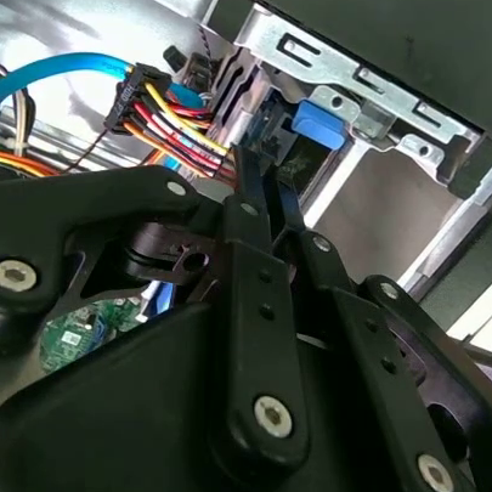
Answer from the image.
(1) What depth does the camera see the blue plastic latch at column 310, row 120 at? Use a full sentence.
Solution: The distance between the lens and the blue plastic latch at column 310, row 120 is 15.1 centimetres.
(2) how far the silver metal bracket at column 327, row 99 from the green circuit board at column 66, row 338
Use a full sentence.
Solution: Measured in 3D, the distance from the silver metal bracket at column 327, row 99 to the green circuit board at column 66, row 338 is 30.8 centimetres.
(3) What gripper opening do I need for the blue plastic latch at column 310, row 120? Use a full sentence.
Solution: In reality, the blue plastic latch at column 310, row 120 is 1.0 centimetres wide.
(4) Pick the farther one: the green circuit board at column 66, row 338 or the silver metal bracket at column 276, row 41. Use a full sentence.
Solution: Checking the green circuit board at column 66, row 338 against the silver metal bracket at column 276, row 41, the farther from the camera turns out to be the green circuit board.
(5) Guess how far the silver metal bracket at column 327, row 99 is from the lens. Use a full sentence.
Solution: As far as I can tell, the silver metal bracket at column 327, row 99 is 15.1 centimetres from the camera.
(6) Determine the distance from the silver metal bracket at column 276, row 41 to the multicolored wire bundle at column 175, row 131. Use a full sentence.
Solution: The Euclidean distance from the silver metal bracket at column 276, row 41 to the multicolored wire bundle at column 175, row 131 measures 4.4 centimetres.
